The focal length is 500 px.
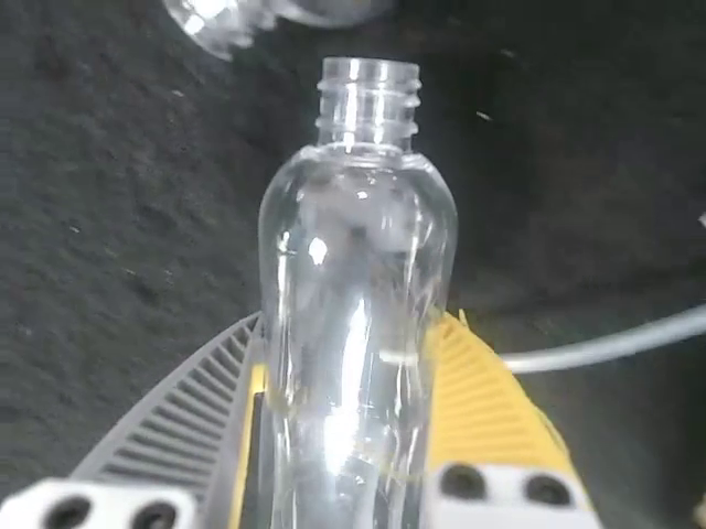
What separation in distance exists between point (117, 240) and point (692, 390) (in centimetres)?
17.0

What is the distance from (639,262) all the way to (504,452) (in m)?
0.070

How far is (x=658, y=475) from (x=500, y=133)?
110 mm

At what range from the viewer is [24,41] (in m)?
0.142

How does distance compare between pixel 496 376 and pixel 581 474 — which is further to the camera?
pixel 581 474

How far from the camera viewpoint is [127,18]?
5.26 inches

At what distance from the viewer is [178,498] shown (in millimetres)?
72

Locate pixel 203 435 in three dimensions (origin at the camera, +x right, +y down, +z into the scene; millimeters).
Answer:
(-24, 32, 90)

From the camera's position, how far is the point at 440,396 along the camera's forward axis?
102 mm

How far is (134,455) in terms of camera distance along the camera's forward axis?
0.083 metres

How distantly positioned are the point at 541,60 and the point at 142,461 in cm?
11.6

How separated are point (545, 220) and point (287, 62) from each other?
77mm

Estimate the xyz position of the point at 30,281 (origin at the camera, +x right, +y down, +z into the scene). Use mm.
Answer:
(-103, 8, 168)

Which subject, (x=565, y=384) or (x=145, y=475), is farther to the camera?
(x=565, y=384)

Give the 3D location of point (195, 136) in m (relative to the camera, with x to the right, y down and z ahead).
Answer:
(-0.040, -0.034, 0.140)

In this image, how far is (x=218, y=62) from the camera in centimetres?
13.2

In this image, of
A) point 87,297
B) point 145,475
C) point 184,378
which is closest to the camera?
point 145,475

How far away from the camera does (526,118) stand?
121 millimetres

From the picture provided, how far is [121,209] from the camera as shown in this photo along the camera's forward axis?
6.01 inches

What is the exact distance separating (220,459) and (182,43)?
0.104 metres

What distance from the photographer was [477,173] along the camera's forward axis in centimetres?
12.7

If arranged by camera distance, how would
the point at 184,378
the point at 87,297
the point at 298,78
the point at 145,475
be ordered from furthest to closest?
the point at 87,297 → the point at 298,78 → the point at 184,378 → the point at 145,475

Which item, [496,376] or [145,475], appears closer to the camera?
[145,475]
